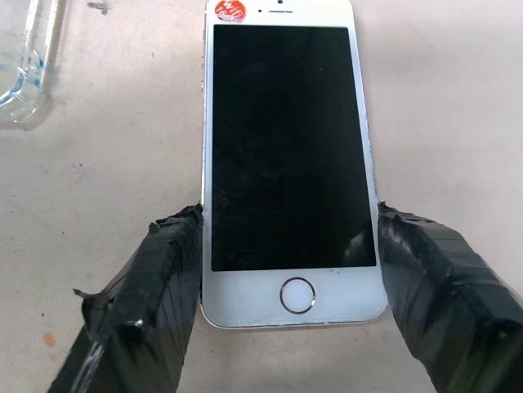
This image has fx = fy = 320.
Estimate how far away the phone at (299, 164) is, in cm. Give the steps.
Physical span ~ 5.6 cm
Opposite edges: (203, 164), (372, 164)
Span in pixels = 372 - 203 = 169 px
Depth = focal length * physical span / span in pixels = 320 * 5.6 / 169 = 10.6 cm
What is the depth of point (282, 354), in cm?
9.8
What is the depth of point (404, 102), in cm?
12.3
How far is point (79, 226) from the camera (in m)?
0.107
